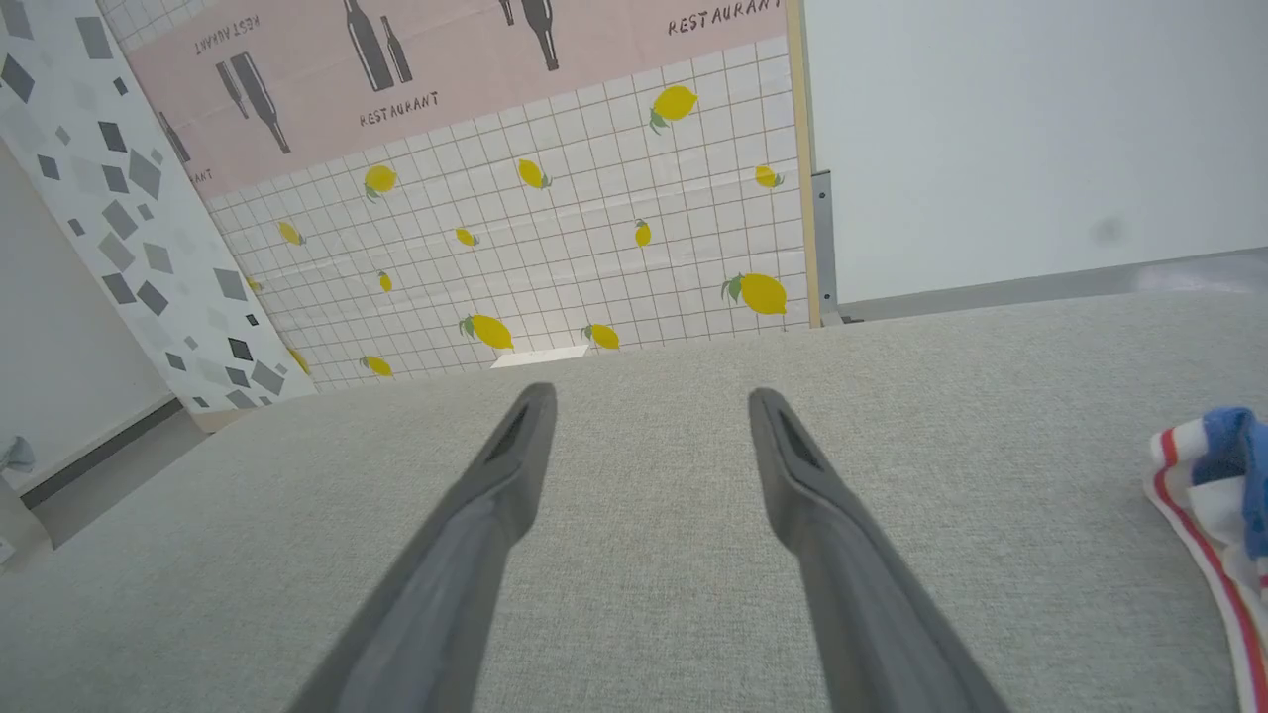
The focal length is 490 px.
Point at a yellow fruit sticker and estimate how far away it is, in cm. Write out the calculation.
Pixel: (759, 288)
Endpoints: (722, 293), (786, 293)
Size in the image = 786 − 722 = 64 px
Physical size ≈ 11.6 cm
Depth = focal length × physical size ÷ size in the image = 490 × 11.6 ÷ 64 = 88.8 cm
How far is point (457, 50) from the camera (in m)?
0.82
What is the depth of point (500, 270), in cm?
100.3
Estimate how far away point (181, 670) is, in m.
0.25
